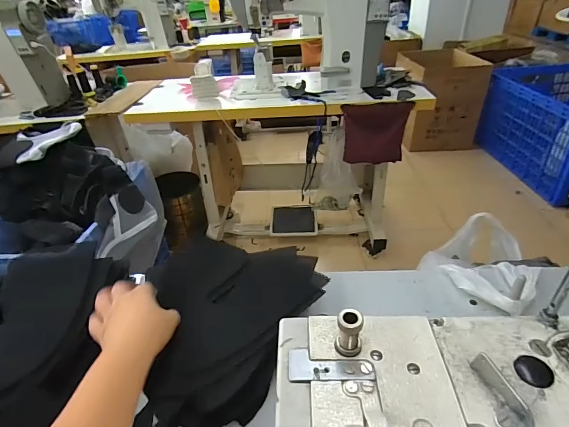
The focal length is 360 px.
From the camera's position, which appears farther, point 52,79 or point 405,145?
point 405,145

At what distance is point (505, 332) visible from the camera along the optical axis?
0.826 ft

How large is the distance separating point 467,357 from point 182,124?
1.466m

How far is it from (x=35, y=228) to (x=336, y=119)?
112.6cm

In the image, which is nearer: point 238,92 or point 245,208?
point 238,92

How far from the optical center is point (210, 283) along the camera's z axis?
20.30 inches

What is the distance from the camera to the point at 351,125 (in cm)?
138.0

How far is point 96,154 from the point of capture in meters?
1.285

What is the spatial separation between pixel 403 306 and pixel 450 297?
0.073 metres

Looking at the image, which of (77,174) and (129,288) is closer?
(129,288)

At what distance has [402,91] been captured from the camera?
1.373 m

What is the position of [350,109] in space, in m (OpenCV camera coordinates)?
(0.244, -0.387, 1.344)

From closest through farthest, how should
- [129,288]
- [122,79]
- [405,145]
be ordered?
[129,288]
[122,79]
[405,145]

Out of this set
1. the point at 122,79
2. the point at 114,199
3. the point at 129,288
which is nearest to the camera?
the point at 129,288

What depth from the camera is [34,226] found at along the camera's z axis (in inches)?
44.92

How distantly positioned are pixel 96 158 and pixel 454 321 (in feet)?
4.381

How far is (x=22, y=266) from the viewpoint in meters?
0.505

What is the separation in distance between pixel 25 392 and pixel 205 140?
4.602 feet

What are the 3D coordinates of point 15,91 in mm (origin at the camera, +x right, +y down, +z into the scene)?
(-1186, -538, 1541)

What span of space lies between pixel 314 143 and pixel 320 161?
0.085 metres

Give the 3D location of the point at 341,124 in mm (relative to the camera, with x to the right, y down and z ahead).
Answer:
(221, -344, 1397)

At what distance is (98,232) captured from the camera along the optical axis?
1.087 meters

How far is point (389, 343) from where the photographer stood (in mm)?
248
